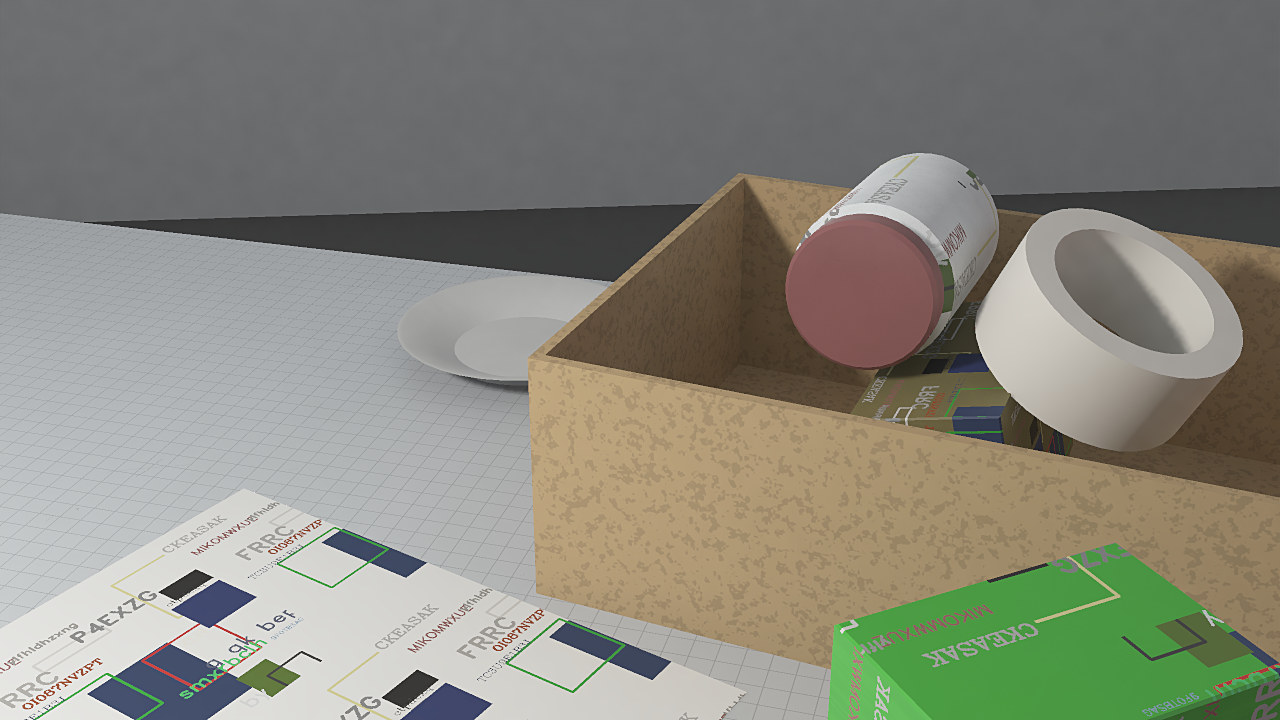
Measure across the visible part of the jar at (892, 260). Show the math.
Real size ≈ 7.3 cm
Edge pixels: (836, 204), (950, 318)
Size in the image = √((950 − 836)² + (318 − 204)²) = 161 px
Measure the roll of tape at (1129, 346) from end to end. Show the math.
Real size ≈ 10.0 cm
Edge pixels: (1006, 264), (1205, 397)
Size in the image = √((1205 − 1006)² + (397 − 264)²) = 239 px
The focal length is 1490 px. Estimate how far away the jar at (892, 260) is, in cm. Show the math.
Distance from the camera = focal length × real size ÷ size in the image = 1490 × 7.3 ÷ 161 = 67.6 cm
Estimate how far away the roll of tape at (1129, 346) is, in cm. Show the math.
Distance from the camera = focal length × real size ÷ size in the image = 1490 × 10.0 ÷ 239 = 62.3 cm
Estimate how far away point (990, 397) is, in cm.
64.9
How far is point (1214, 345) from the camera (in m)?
0.637
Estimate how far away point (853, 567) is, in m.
0.607
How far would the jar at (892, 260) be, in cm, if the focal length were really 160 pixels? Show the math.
Distance from the camera = focal length × real size ÷ size in the image = 160 × 7.3 ÷ 161 = 7.3 cm
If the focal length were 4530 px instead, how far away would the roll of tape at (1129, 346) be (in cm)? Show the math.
Distance from the camera = focal length × real size ÷ size in the image = 4530 × 10.0 ÷ 239 = 189.5 cm
